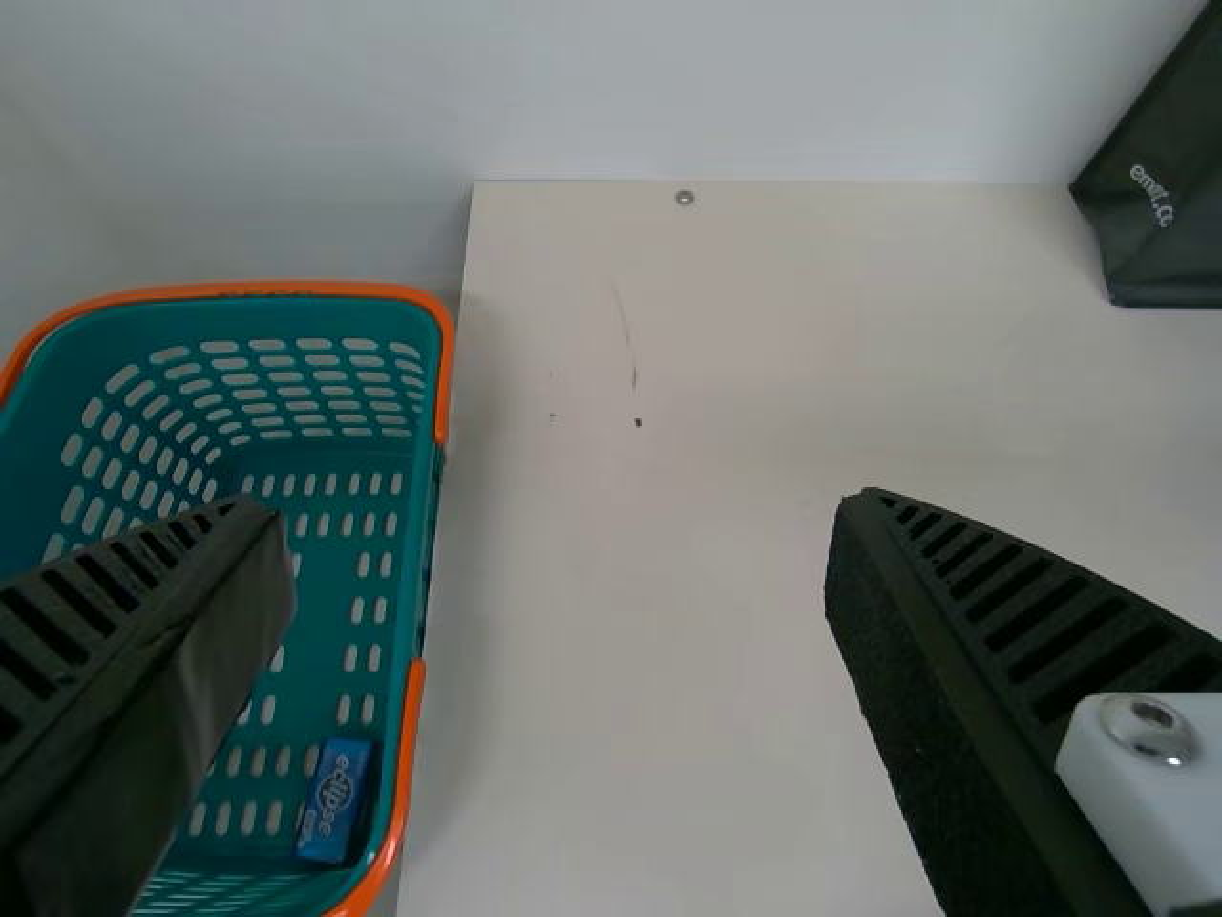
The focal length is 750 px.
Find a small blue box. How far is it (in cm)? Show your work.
Pixel: (335, 801)
Edge pixels: (307, 793), (359, 808)
Span in the image = √((359 - 307)² + (808 - 793)²) = 54 px
Real span ≈ 3.8 cm
Distance from the camera = focal length · real span / span in the image = 750 · 3.8 / 54 = 52.8 cm
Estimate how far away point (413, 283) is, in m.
0.712
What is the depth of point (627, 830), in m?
0.389
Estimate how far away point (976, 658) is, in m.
0.079
